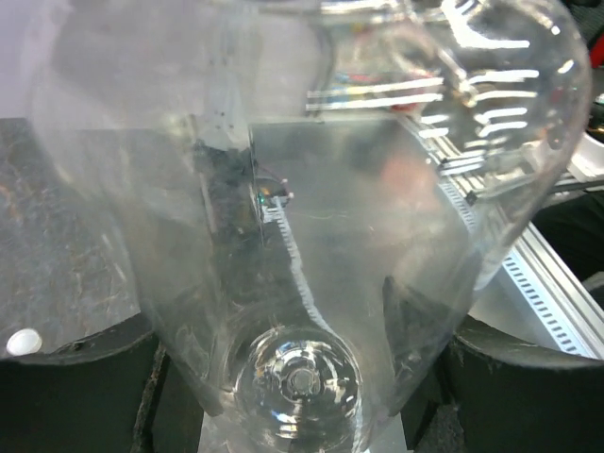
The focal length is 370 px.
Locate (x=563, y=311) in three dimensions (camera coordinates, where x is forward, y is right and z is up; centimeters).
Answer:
(59.2, 41.6, -13.5)

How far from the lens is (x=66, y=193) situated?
22.90 inches

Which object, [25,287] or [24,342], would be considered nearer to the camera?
[24,342]

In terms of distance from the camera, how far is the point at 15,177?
58.6cm

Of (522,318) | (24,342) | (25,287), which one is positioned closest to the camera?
(24,342)

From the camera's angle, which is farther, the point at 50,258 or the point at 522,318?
the point at 522,318

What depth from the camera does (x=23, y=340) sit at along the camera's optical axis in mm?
435

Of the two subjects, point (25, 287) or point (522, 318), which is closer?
point (25, 287)

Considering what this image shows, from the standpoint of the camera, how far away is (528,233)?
697 millimetres

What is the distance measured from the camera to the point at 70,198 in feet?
1.89

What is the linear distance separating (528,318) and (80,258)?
684 millimetres

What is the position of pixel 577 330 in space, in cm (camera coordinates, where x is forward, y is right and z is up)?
(56.9, 42.0, -16.0)

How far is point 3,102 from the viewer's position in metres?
0.66

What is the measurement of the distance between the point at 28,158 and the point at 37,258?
0.21m

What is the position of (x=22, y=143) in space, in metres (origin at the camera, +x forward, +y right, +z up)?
(0.632, -0.493, 0.146)

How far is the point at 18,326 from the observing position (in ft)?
1.48

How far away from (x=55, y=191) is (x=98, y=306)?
0.23 metres

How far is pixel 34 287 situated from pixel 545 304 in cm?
76.0

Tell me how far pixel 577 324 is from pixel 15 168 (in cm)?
93.7

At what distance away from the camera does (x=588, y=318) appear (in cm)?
59.0

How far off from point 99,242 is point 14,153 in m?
0.26

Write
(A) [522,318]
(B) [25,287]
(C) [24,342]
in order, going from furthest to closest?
1. (A) [522,318]
2. (B) [25,287]
3. (C) [24,342]

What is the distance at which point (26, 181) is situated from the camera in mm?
584
